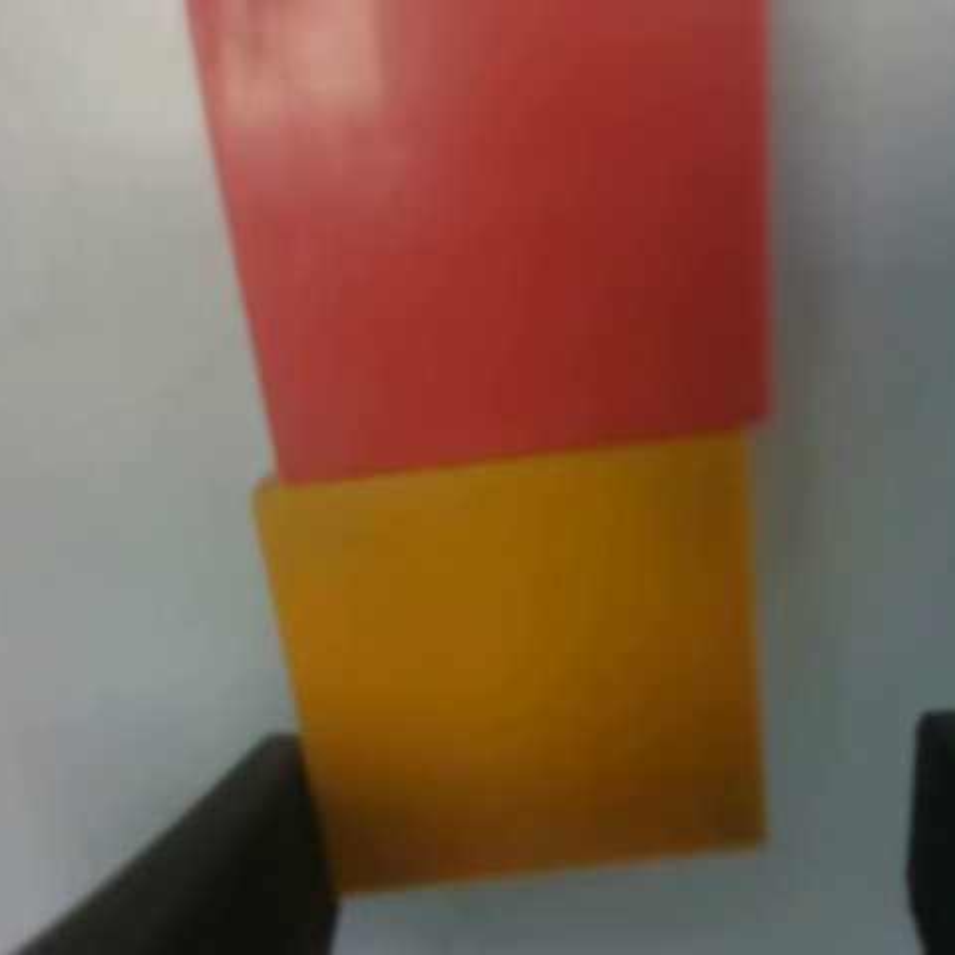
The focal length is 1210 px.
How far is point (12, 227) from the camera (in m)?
0.122
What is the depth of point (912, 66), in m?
0.122
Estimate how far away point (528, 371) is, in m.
0.091
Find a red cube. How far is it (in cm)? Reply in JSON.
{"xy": [486, 219], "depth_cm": 8.9}
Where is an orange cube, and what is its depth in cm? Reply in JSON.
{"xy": [526, 657], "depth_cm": 9.8}
